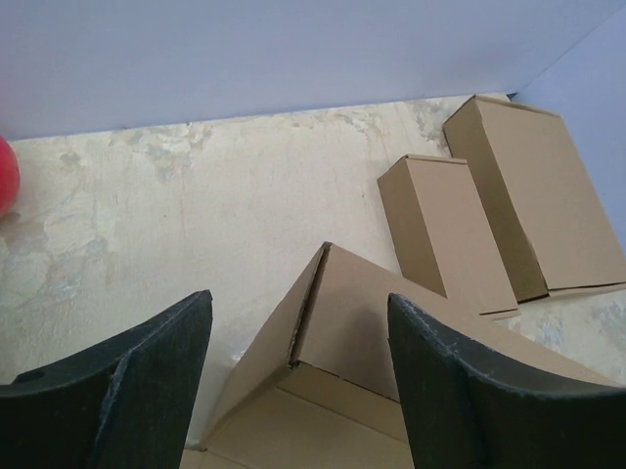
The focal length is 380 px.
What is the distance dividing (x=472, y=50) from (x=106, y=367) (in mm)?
538

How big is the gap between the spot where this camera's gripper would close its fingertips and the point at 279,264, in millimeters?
205

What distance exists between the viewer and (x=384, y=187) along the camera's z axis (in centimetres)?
43.1

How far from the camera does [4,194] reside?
0.819 ft

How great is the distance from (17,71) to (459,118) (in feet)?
1.519

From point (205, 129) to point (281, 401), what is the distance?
0.974 feet

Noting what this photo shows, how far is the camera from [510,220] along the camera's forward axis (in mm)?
435

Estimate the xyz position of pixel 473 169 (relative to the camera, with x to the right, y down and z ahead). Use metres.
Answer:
(0.196, -0.087, 0.482)

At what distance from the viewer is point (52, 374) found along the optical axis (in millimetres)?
71

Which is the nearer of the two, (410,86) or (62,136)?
(62,136)

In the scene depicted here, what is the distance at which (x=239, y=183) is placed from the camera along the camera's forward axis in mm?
367

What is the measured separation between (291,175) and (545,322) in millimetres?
361

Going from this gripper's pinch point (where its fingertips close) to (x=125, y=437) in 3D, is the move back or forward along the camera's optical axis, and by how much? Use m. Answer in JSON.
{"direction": "back", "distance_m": 0.067}

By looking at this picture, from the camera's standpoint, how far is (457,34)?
16.95 inches

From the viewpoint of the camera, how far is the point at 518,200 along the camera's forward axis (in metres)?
0.438

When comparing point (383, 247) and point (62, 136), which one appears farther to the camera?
point (383, 247)

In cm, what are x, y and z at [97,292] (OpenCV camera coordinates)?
(-16.5, 4.1, 28.1)

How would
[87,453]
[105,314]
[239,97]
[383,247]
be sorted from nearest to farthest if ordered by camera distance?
[87,453]
[105,314]
[239,97]
[383,247]

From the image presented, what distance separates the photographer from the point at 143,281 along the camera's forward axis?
29.7 centimetres

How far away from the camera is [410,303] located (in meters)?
0.127

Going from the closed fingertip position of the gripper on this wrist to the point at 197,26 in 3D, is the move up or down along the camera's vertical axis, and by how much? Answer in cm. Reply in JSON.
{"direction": "up", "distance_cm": 18.0}

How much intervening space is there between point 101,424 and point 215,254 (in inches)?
10.38

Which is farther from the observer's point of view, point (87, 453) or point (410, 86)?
point (410, 86)

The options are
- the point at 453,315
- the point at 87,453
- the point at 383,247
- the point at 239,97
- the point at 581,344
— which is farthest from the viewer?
the point at 581,344

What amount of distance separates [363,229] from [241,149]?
0.151 m

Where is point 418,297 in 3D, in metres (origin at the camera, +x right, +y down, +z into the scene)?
(0.046, 0.028, 0.177)

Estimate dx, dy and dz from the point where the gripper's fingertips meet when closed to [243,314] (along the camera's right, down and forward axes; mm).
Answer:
(-56, 40, 172)
